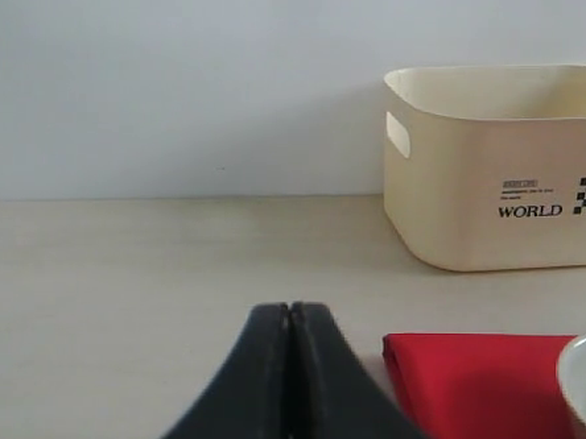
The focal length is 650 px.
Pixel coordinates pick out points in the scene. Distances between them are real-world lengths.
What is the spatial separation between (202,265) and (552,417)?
0.29 meters

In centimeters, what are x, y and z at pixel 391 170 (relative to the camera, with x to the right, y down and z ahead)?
(8.8, -4.4, 58.1)

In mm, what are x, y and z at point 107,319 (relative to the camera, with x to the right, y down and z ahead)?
(-133, 72, 472)

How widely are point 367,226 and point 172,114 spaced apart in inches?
8.45

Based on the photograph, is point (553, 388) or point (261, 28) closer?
point (553, 388)

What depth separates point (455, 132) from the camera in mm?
465

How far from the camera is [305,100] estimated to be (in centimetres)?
61.8

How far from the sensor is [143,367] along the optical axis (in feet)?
1.39

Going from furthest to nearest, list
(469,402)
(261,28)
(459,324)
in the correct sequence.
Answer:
(261,28) → (459,324) → (469,402)

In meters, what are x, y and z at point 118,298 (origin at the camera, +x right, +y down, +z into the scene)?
(-0.132, 0.060, 0.496)

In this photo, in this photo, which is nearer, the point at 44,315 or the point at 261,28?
the point at 44,315

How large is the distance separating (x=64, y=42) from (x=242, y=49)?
16.1cm

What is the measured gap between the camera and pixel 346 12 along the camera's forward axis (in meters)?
0.58

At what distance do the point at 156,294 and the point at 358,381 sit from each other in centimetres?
42.7

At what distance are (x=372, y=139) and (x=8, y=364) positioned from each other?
38.0 cm

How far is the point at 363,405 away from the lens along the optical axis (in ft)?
0.28

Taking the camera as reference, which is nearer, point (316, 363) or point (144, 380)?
point (316, 363)

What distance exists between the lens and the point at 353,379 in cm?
9.0

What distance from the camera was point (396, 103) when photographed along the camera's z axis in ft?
1.72

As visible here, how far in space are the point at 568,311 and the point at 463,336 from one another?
0.12 meters

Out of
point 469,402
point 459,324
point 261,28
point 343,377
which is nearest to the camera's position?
point 343,377

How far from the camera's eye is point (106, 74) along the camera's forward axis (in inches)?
23.49

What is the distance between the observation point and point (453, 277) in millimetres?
524
